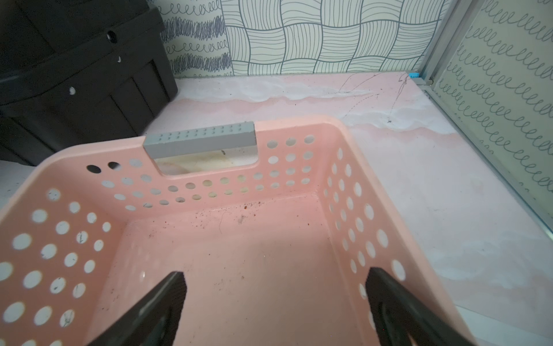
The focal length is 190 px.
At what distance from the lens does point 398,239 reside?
0.308 ft

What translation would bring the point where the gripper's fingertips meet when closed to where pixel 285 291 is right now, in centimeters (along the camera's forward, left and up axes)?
(5.5, -0.8, -3.8)

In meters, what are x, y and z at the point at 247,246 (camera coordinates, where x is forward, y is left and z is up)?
(0.173, 0.024, -0.065)

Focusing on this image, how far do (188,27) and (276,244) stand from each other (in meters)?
0.378

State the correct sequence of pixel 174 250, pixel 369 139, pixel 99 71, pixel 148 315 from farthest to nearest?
pixel 369 139, pixel 99 71, pixel 174 250, pixel 148 315

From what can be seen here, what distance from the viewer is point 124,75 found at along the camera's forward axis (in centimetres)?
23.0

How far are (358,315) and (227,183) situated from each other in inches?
5.44

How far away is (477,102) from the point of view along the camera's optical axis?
31.3 cm

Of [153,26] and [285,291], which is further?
[153,26]

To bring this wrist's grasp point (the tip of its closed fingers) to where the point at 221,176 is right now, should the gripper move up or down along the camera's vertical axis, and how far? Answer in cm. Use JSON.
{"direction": "up", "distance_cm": 4.5}

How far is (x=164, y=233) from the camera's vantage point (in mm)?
183

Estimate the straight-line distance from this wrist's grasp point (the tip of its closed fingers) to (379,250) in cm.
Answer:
6.1

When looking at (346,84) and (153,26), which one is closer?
(153,26)

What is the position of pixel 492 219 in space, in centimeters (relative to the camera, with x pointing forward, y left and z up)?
(18.2, -20.7, -4.5)

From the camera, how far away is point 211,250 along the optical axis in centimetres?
17.2

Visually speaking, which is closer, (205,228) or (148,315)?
(148,315)

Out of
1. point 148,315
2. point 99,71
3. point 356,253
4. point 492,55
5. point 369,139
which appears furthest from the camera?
point 492,55

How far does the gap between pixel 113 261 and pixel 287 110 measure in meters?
0.262

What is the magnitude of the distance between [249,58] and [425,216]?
1.215 feet

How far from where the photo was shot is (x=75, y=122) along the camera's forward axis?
0.185 metres

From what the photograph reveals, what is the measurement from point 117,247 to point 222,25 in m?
0.351

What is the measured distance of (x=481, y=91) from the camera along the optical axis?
30.5 cm

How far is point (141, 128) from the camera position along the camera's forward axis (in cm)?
27.4

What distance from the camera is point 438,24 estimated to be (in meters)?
0.345

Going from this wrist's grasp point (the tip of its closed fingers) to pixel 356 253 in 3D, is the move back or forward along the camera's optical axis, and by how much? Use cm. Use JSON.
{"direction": "forward", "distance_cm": 4.1}

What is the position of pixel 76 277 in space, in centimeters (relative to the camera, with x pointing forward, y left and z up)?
(14.0, 14.3, -7.3)

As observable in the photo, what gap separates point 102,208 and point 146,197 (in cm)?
3.4
